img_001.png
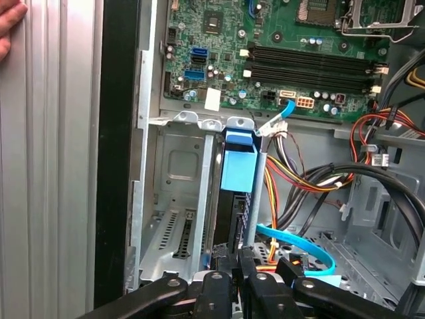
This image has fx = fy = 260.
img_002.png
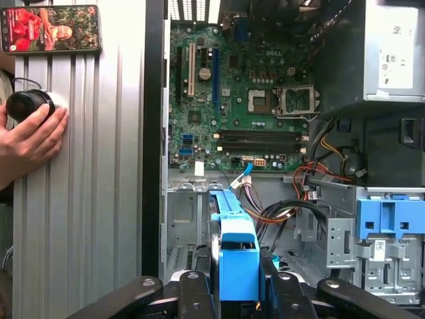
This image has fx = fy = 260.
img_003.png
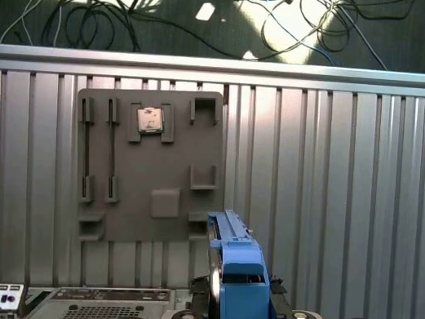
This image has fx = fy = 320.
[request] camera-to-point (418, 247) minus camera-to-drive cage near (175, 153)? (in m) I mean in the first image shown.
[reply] -0.128 meters
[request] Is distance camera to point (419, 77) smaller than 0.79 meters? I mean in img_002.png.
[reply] yes
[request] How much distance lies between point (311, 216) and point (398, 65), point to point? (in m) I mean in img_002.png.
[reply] 0.236 meters
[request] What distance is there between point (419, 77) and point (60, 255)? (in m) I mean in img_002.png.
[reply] 0.598 meters
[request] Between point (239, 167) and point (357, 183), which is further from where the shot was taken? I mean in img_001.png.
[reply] point (357, 183)
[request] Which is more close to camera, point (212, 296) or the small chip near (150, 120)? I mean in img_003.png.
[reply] point (212, 296)
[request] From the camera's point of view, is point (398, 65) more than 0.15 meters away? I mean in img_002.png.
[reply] yes
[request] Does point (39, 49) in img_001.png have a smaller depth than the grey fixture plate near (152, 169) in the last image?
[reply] yes
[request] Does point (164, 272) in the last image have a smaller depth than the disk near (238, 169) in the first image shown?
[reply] no
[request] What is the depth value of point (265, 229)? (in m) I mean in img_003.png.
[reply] 0.483 meters
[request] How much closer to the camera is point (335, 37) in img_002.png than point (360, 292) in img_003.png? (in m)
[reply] 0.107 meters
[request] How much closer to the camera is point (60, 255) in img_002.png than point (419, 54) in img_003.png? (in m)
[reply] 0.915 meters
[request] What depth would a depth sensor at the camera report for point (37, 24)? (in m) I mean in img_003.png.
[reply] 1.274 meters
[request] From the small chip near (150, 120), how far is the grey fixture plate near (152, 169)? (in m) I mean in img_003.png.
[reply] 0.069 meters
